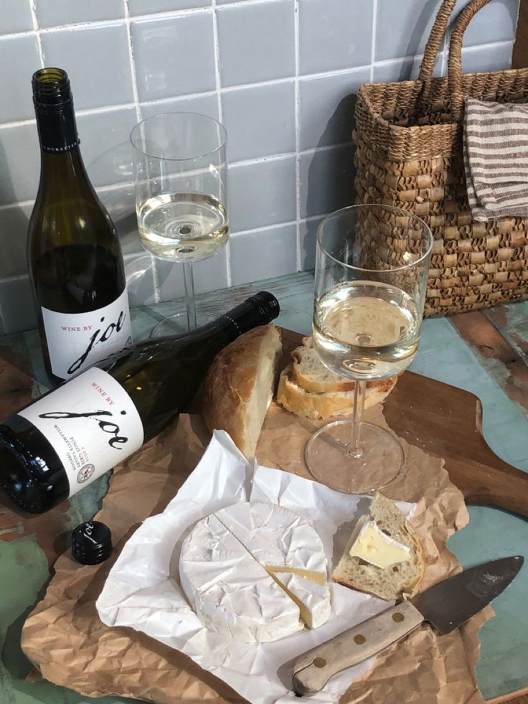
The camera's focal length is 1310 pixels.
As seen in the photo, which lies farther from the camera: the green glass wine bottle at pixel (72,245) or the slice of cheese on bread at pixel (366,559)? It's the green glass wine bottle.
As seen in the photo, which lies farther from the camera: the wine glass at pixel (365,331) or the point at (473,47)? It's the point at (473,47).
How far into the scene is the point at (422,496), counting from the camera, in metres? Around 1.01 m.
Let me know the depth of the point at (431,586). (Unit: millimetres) Approximately 944 mm.
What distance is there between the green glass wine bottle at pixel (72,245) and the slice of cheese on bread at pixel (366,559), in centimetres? Best guess: 36 cm.
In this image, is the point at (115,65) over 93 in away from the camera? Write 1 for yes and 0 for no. 0
